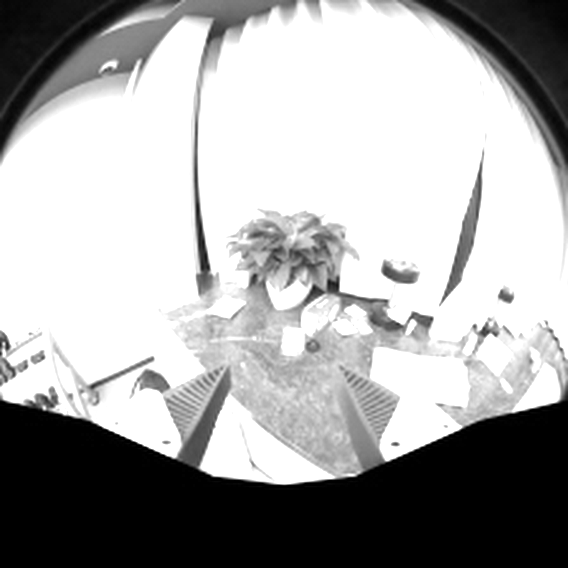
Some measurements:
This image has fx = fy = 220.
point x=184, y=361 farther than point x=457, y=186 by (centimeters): 24.9
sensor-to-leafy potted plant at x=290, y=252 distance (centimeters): 71.8
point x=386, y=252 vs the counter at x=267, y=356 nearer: counter at x=267, y=356
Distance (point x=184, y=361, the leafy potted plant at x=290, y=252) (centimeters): 58.4
